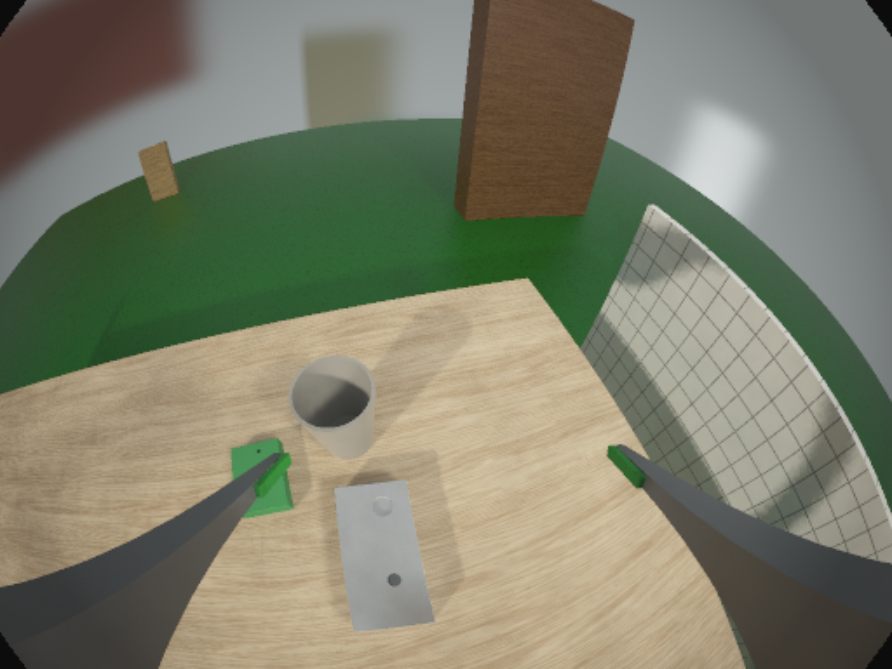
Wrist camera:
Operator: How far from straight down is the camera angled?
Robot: 42°.
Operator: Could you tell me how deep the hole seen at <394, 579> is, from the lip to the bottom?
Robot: 1.9 centimetres.
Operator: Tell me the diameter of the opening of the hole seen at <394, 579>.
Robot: 1.0 centimetres.
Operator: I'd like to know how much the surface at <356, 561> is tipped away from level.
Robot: 0°.
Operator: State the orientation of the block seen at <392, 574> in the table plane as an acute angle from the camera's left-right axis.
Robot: 78°.
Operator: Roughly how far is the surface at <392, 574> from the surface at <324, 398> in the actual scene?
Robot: 16.2 centimetres.
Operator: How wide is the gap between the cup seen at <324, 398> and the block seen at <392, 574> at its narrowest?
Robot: 3.0 centimetres.
